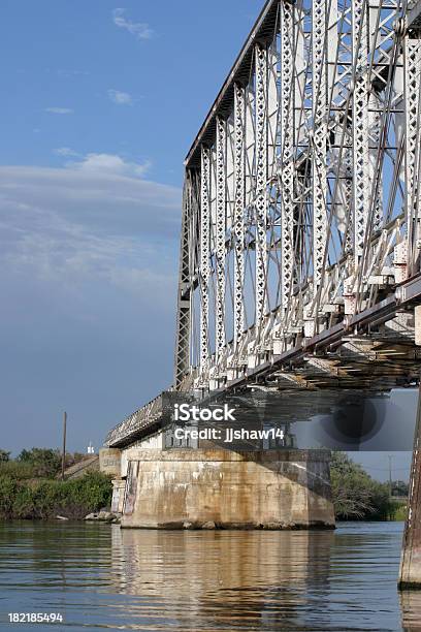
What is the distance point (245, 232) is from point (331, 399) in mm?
7653

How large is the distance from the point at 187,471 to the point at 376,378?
23270 mm

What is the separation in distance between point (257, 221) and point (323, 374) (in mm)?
8889

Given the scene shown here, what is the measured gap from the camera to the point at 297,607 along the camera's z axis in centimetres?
2442

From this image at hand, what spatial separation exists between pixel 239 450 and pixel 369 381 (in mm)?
21682

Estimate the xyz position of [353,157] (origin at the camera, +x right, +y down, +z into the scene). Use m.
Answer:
(3.65, -4.05, 33.75)

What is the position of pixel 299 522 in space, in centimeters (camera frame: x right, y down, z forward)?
(438, 1011, 6488)

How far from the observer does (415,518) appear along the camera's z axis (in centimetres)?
2644

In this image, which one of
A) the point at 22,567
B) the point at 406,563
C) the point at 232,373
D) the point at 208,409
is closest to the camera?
the point at 406,563

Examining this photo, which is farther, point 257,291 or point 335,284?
point 257,291

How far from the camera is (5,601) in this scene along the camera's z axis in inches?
1004

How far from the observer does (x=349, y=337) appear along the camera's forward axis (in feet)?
111

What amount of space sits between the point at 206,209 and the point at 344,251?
30.2 metres

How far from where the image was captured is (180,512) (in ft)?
212

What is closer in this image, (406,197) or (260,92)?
(406,197)

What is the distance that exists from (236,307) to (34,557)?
15356 millimetres

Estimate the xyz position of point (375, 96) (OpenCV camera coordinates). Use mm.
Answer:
(4534, -6041, 36406)

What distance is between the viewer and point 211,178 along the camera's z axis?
69.2 metres

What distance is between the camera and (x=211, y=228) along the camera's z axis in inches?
2594

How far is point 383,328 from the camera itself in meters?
32.8

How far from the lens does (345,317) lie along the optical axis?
110ft

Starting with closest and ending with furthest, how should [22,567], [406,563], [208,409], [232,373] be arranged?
[406,563]
[22,567]
[232,373]
[208,409]

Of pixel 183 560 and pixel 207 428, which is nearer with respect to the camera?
pixel 183 560
